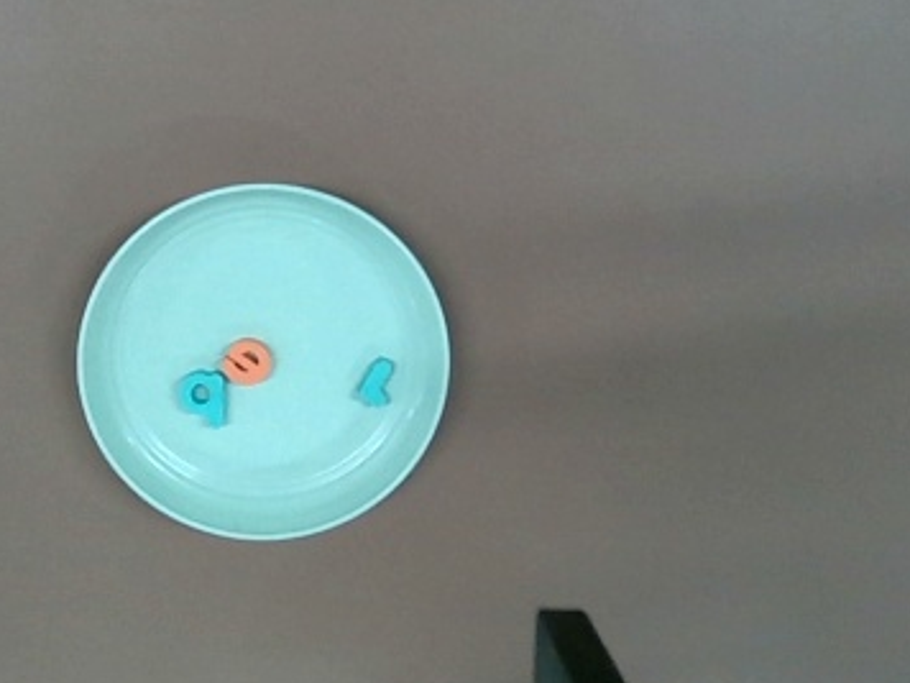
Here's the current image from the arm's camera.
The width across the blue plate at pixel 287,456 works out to 20 centimeters.
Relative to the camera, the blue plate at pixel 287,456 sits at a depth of 56 centimeters.
